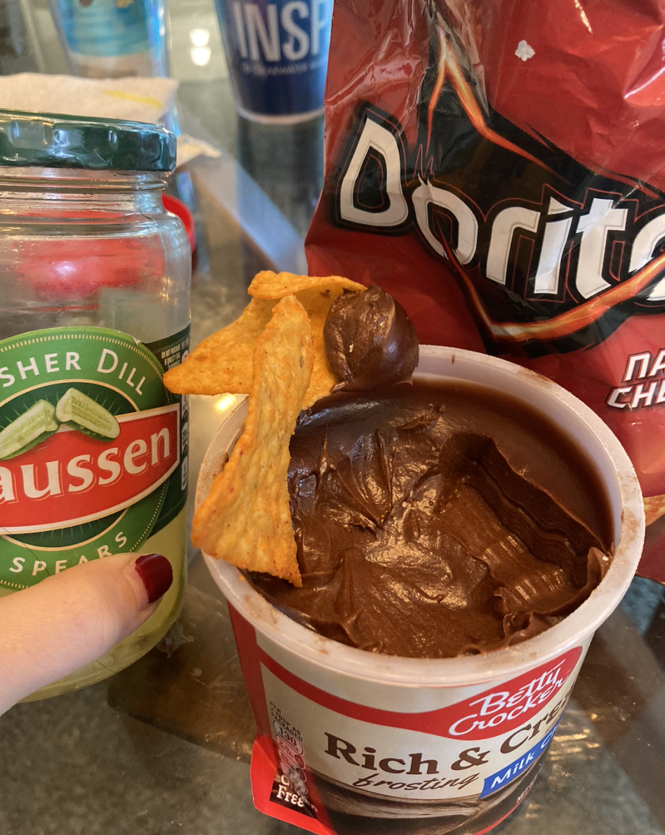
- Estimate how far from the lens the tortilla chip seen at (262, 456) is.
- 16 centimeters.
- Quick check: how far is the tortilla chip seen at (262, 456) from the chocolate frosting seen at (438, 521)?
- 5 centimeters.
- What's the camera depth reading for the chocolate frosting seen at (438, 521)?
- 18 centimeters.
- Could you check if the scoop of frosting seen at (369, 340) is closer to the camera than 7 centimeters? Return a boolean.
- False
